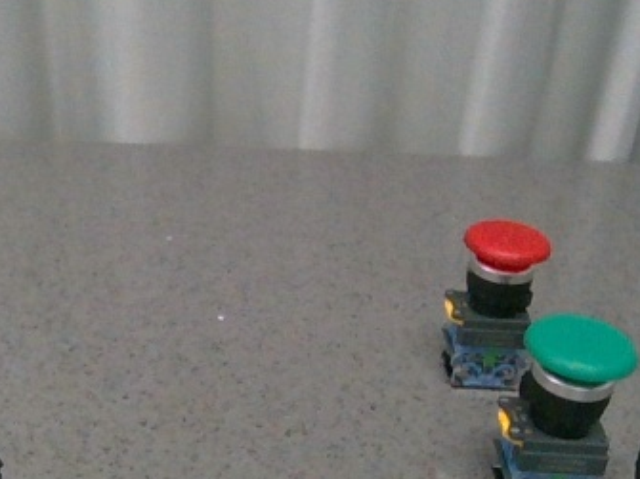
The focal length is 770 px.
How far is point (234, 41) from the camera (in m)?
0.659
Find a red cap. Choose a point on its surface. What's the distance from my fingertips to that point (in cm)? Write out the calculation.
Where the fingertips would meet: pixel (303, 448), depth ≈ 10.2 cm
Red cap: pixel (507, 247), depth ≈ 33.9 cm
Forward = object depth - fingertip depth = 33.9 - 10.2 = 23.7 cm
Right of the fingertips ≈ 11.2 cm
Down from the fingertips ≈ -4.0 cm
Total distance = √(forward² + right² + down²) = √(23.7² + 11.2² + (-4.0)²) = 26.5 cm
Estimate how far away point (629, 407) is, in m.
0.364
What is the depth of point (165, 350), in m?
0.397
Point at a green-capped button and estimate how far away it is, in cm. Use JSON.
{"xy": [577, 348], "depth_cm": 26.5}
